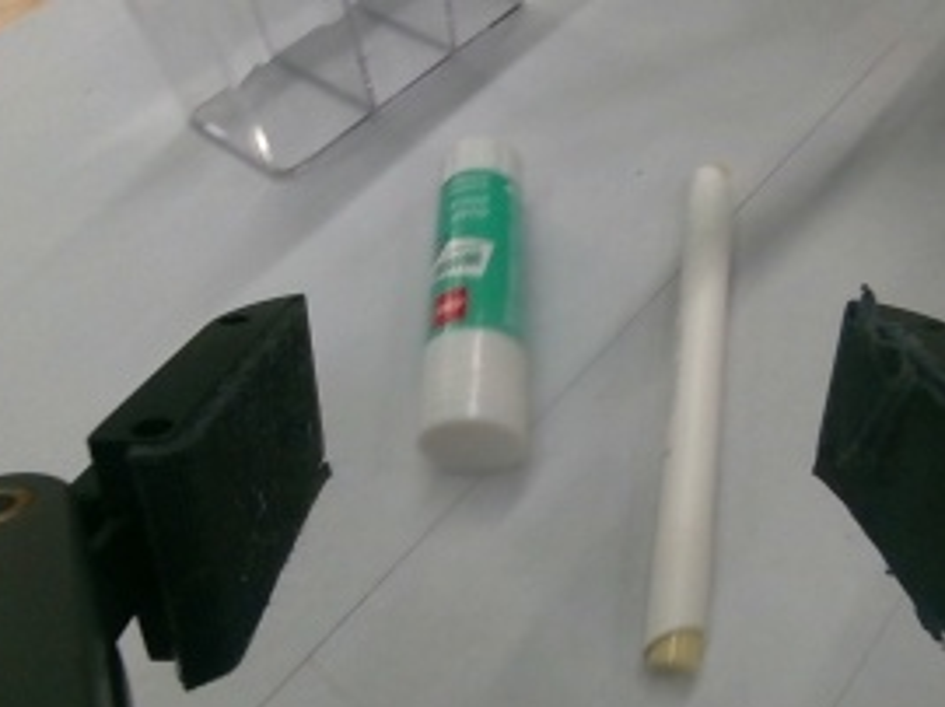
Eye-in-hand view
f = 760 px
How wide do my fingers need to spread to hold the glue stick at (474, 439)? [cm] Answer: 2.3 centimetres
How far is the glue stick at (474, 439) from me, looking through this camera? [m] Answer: 0.175 metres
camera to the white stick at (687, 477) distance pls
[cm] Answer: 17.3 centimetres
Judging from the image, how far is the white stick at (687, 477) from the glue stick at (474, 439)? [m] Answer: 0.049 metres
